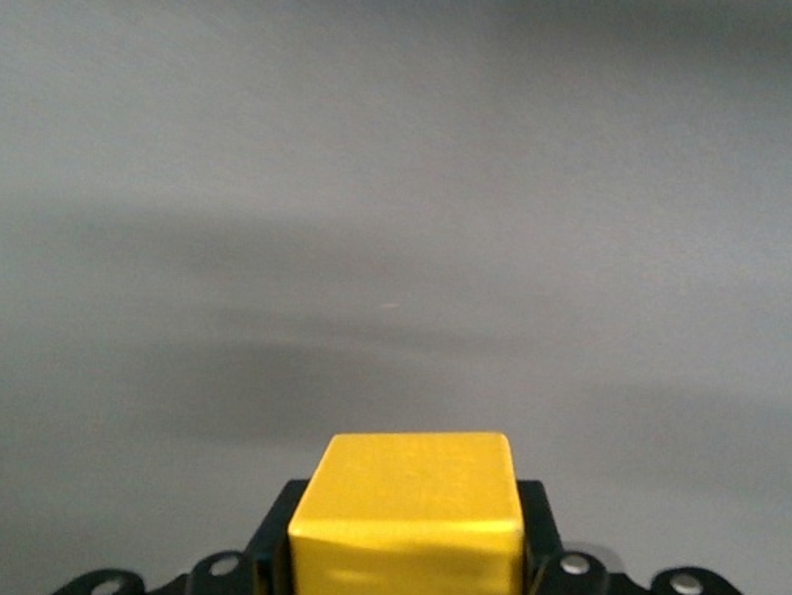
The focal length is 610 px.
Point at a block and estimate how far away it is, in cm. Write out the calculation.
Pixel: (408, 547)
Opposite edges: (292, 555), (523, 555)
Apparent size = 523 - 292 = 231 px
Physical size ≈ 4.7 cm
Depth = focal length * physical size / apparent size = 610 * 4.7 / 231 = 12.4 cm
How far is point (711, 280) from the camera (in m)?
0.311
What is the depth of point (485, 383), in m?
0.326
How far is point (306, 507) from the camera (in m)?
0.129
